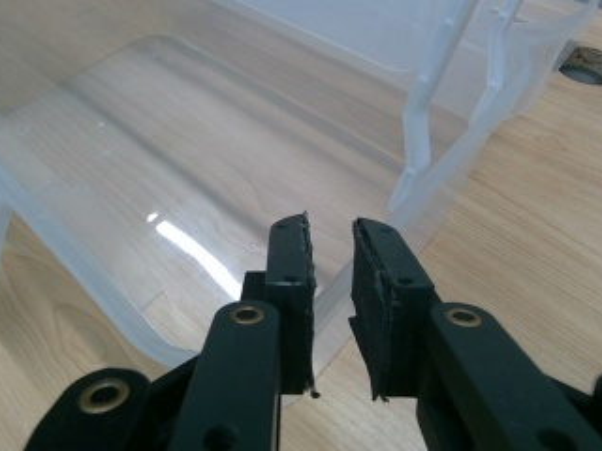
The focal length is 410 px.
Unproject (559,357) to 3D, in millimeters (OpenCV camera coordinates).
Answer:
(124, 64, 196)

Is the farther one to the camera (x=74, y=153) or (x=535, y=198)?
(x=74, y=153)

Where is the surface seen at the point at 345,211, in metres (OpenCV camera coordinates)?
(0.026, -0.008, 0.247)

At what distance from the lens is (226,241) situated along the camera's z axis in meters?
0.238

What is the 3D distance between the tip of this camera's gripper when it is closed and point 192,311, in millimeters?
126

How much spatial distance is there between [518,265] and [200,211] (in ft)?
0.607

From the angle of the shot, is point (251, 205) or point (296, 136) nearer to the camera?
point (251, 205)

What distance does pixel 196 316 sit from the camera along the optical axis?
0.213 m

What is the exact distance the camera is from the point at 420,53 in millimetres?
312

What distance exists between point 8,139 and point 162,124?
0.374 feet

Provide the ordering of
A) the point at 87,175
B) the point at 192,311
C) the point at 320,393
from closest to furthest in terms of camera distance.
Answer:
the point at 320,393 → the point at 192,311 → the point at 87,175

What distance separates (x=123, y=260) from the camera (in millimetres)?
233

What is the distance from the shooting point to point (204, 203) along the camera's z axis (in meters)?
0.254

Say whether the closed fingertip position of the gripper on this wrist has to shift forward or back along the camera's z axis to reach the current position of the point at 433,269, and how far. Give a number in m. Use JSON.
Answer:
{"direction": "forward", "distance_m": 0.112}

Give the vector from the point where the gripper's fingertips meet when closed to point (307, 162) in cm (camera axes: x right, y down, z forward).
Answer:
(-0.3, -4.8, 15.8)

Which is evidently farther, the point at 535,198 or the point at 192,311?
the point at 535,198

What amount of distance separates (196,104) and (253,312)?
0.268 m

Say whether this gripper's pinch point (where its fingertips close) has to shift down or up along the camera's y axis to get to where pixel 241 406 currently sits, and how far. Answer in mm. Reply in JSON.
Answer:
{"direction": "down", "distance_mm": 16}

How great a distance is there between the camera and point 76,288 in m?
0.225

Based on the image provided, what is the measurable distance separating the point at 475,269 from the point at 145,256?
18.5 cm

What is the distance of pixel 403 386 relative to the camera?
7.9cm

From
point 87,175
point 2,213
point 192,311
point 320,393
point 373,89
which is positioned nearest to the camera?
point 2,213

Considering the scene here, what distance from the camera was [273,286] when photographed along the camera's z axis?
77mm

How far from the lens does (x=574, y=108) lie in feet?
0.965

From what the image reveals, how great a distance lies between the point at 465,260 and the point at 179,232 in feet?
0.541

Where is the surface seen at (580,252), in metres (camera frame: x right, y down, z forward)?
(0.155, 0.015, 0.228)

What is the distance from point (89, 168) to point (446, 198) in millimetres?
234
